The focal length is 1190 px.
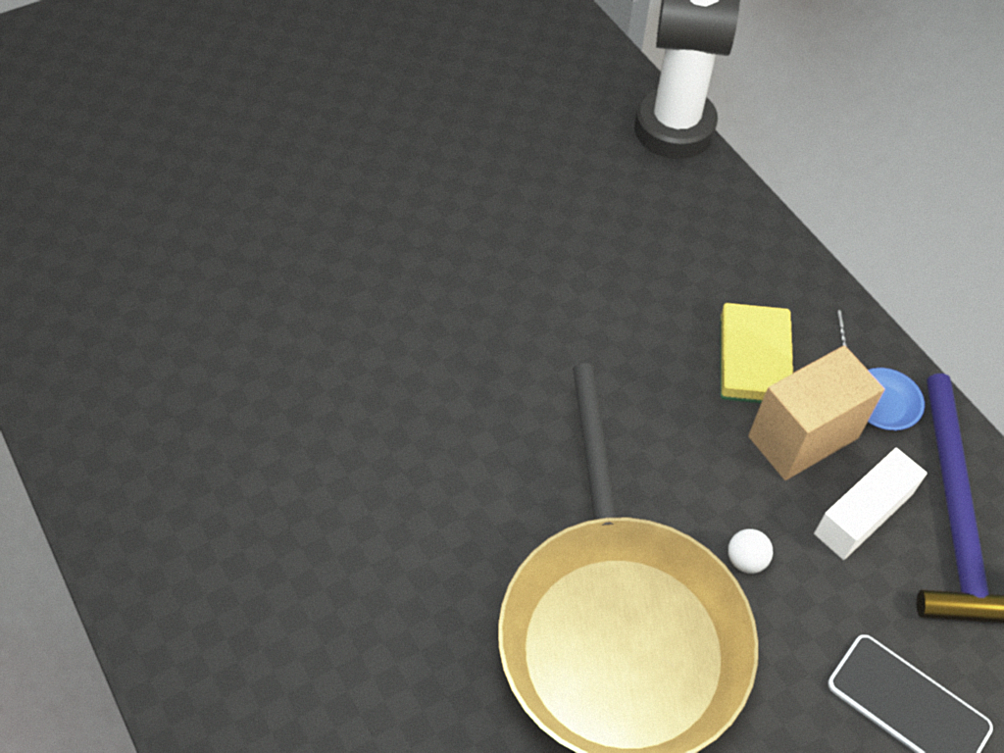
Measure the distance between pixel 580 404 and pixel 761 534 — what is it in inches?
8.68

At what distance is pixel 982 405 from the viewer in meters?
2.235

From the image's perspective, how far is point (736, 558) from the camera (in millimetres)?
1166

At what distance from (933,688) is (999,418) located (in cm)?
123.4

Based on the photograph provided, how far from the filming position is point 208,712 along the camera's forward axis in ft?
3.601

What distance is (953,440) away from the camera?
1252mm

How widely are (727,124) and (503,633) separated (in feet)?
5.852

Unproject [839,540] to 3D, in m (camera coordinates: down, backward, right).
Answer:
(0.163, -1.186, 0.336)

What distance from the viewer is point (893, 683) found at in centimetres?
112.3

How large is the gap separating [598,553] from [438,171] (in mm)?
548

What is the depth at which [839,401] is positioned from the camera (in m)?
1.188

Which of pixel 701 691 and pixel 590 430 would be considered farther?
pixel 590 430

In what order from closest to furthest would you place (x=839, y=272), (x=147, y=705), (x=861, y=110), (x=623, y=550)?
(x=147, y=705) → (x=623, y=550) → (x=839, y=272) → (x=861, y=110)

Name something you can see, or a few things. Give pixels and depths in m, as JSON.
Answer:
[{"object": "ball", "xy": [750, 551], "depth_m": 1.159}, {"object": "box", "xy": [815, 412], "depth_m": 1.180}]

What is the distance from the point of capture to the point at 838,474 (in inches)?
49.43

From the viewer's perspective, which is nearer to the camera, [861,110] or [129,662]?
[129,662]

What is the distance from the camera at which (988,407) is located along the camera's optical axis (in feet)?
7.325

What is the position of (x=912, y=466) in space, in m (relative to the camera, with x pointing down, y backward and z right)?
(0.091, -1.209, 0.416)
